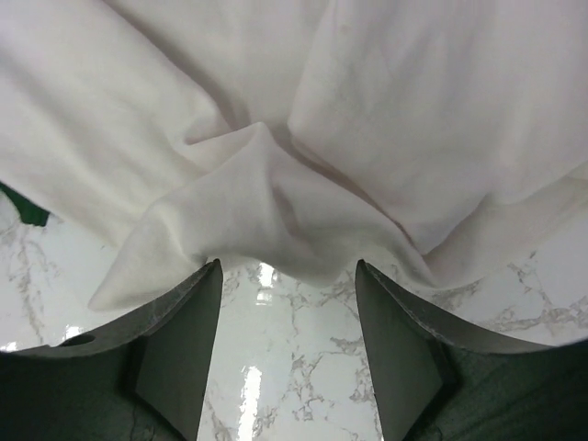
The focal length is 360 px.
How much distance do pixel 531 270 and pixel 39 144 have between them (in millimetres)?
263

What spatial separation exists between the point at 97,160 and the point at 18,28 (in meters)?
0.080

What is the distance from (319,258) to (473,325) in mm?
85

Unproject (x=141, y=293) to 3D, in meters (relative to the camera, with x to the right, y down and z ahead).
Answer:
(-0.063, 0.030, 0.149)

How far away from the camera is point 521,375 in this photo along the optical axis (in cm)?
4.6

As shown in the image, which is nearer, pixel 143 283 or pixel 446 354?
pixel 446 354

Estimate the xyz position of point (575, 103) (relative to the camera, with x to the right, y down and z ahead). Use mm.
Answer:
(111, -46, 139)

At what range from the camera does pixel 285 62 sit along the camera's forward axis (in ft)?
0.554

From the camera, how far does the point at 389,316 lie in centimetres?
9.9

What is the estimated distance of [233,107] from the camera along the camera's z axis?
0.598 ft

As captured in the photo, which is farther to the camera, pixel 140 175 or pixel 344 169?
pixel 140 175

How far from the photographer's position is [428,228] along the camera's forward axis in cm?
15.7

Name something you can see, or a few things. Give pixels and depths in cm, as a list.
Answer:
- cream t-shirt [303, 120]: 15.9 cm

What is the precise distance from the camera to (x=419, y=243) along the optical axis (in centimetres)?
15.9

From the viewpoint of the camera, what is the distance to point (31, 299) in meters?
0.261

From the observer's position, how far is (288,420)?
20.9cm

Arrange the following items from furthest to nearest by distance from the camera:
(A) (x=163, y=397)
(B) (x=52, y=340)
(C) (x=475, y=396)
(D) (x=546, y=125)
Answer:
(B) (x=52, y=340) > (D) (x=546, y=125) > (A) (x=163, y=397) > (C) (x=475, y=396)

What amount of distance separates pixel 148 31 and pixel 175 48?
0.054 ft
